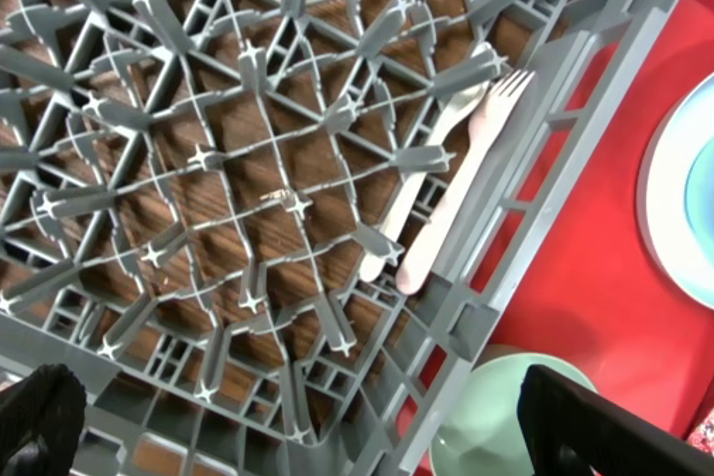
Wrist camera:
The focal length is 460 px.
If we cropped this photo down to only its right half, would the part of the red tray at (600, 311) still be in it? Yes
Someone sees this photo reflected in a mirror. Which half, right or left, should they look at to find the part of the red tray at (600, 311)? Left
